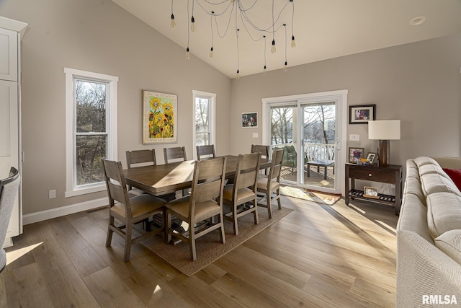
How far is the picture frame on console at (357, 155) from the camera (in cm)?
405.9
